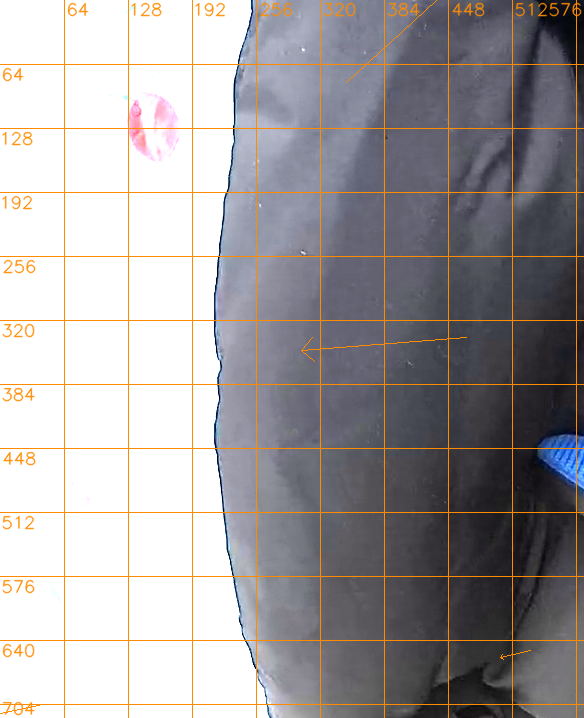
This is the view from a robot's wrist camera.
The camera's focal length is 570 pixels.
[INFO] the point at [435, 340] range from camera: 3.6 inches
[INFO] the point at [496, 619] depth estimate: 5.3 inches
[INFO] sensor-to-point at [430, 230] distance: 3.4 inches
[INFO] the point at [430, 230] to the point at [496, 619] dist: 4.2 inches
